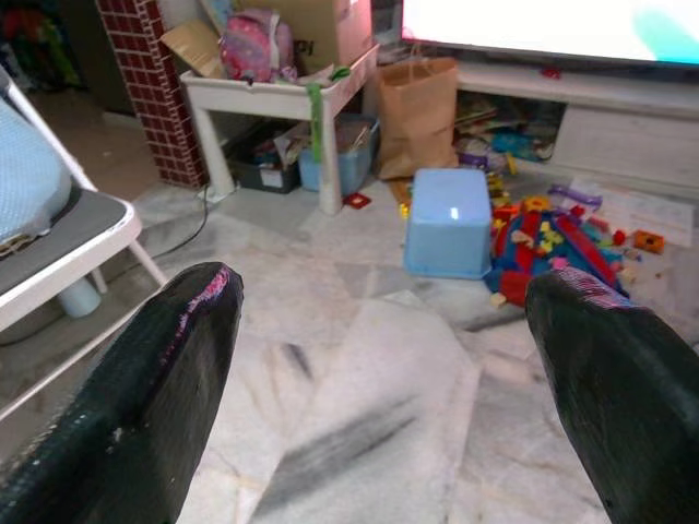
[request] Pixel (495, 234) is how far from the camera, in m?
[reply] 1.275 m
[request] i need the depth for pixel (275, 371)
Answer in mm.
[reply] 987 mm
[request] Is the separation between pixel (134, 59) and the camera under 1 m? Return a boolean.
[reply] false
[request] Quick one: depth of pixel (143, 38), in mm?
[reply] 1263 mm
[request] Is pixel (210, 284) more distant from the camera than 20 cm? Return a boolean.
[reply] false
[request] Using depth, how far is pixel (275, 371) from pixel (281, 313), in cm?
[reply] 17.3 cm
